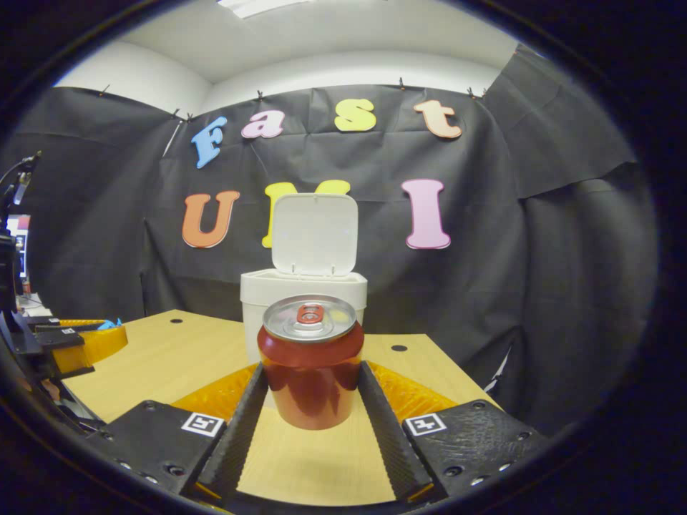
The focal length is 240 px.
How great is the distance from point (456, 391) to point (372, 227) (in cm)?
67.2

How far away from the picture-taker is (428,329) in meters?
0.813

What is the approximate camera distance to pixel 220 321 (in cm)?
82.5

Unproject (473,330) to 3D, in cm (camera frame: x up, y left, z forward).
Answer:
(-32.0, -53.4, 77.2)

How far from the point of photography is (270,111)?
3.032 ft

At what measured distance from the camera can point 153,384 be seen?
29.4cm

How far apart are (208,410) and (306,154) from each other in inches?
40.49

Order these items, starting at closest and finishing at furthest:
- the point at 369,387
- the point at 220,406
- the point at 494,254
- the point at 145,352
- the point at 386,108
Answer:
the point at 220,406, the point at 369,387, the point at 145,352, the point at 494,254, the point at 386,108

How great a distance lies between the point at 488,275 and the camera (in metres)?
0.770

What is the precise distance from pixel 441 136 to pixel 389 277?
0.744 metres

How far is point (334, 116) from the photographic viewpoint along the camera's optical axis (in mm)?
904

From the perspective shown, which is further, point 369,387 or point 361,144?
point 361,144

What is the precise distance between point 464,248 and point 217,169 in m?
1.155

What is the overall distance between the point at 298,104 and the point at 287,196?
861mm

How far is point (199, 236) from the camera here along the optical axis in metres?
0.881

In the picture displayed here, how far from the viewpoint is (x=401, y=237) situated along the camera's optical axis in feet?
2.710

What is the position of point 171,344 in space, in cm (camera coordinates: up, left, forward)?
(-31.2, 53.3, 51.8)

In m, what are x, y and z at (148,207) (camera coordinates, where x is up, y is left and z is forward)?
(0.312, 0.997, 0.838)

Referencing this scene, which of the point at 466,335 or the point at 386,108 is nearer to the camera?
the point at 466,335

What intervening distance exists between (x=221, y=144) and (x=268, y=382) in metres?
1.242

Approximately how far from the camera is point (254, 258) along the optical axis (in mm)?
870

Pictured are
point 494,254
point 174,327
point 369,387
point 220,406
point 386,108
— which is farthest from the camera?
point 386,108
